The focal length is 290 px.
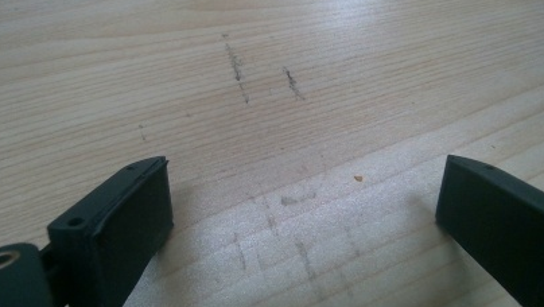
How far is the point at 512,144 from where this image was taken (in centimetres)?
11.1

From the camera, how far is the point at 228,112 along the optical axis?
0.390 feet

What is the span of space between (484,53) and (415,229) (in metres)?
0.093

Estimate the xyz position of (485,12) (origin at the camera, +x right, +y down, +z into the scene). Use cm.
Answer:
(10.6, -7.0, 14.3)

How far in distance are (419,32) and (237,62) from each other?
0.088 metres

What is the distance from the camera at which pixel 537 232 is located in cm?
6.0

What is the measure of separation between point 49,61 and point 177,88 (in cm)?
6.3

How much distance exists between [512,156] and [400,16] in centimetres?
8.1

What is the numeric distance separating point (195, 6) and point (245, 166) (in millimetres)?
94

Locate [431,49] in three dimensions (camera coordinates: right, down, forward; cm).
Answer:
(7.4, -4.8, 13.3)

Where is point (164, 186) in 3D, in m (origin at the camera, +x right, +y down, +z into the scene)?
(-0.030, 0.009, 0.081)

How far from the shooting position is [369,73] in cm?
12.7

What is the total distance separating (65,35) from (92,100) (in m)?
0.045

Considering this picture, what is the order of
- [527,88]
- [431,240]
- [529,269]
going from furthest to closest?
1. [527,88]
2. [431,240]
3. [529,269]

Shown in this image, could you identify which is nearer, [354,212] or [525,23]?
[354,212]

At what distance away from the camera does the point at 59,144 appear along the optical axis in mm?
113

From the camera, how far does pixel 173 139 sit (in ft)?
0.373

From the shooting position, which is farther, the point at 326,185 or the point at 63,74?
the point at 63,74

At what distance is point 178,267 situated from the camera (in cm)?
9.2

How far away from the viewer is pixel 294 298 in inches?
3.46

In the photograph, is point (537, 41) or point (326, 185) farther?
point (537, 41)

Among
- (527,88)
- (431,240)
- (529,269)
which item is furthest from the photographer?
(527,88)

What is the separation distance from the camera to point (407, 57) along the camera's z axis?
0.131 m
